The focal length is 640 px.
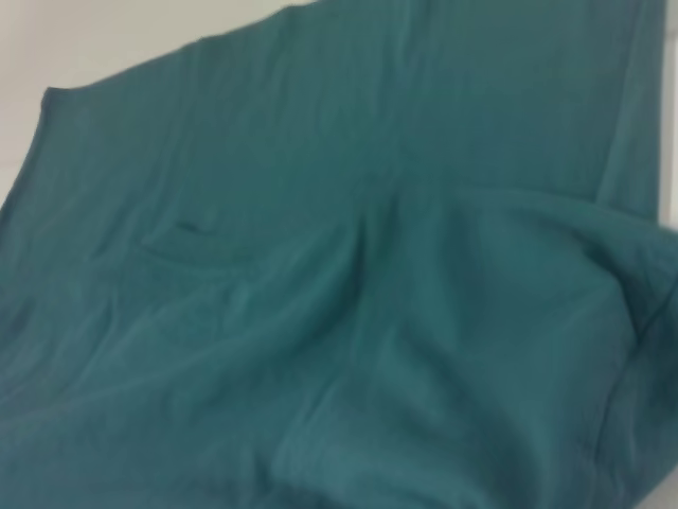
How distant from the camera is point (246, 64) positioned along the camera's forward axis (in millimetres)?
492

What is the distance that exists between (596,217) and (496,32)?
0.493 ft

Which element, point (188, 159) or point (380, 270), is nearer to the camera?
point (380, 270)

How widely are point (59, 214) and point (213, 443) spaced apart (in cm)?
26.8

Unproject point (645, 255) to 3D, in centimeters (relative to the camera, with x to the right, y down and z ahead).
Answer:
(12.7, 0.0, 27.3)

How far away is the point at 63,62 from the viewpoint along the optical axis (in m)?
0.647

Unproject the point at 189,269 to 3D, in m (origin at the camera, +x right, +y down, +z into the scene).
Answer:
(-0.098, 0.009, 0.403)

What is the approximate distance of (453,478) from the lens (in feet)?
0.851

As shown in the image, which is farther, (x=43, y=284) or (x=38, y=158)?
(x=38, y=158)

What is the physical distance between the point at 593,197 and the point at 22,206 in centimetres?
44.7

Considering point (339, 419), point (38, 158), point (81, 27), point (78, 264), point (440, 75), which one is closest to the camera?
point (339, 419)

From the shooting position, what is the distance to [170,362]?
0.366m

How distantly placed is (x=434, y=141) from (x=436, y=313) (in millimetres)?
109

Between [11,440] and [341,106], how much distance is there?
0.955ft

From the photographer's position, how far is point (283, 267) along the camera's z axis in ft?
1.185

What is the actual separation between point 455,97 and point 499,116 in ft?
0.113

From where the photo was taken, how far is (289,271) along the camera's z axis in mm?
359

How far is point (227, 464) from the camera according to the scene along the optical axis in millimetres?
316

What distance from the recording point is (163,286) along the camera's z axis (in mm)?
407

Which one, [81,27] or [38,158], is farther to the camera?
[81,27]

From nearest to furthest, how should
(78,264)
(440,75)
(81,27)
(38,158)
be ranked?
1. (440,75)
2. (78,264)
3. (38,158)
4. (81,27)

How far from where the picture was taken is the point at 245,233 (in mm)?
399

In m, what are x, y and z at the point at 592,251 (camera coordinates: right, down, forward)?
(0.110, -0.002, 0.287)
